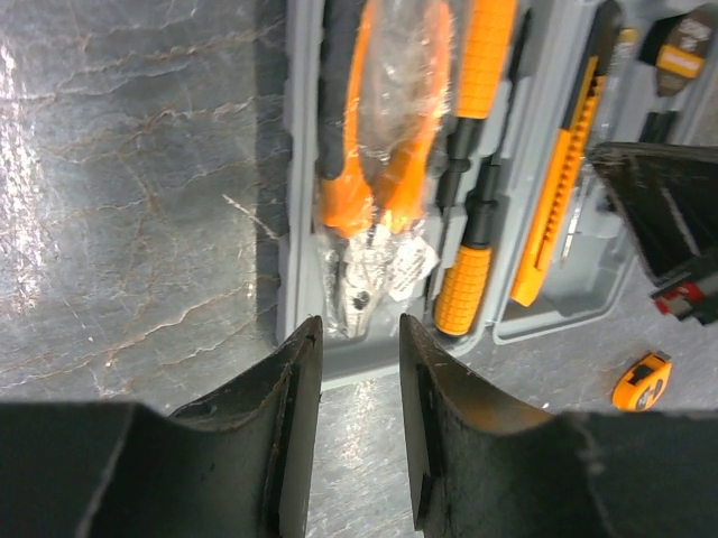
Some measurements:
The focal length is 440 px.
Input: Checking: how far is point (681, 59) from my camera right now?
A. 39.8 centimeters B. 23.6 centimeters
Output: B. 23.6 centimeters
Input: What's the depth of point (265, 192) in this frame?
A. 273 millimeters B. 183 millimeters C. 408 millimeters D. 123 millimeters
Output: B. 183 millimeters
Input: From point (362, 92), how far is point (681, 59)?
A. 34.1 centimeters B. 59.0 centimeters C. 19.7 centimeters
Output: C. 19.7 centimeters
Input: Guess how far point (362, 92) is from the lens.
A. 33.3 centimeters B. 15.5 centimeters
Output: B. 15.5 centimeters
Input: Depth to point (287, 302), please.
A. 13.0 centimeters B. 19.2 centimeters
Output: B. 19.2 centimeters
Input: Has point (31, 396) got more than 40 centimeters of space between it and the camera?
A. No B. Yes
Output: A. No
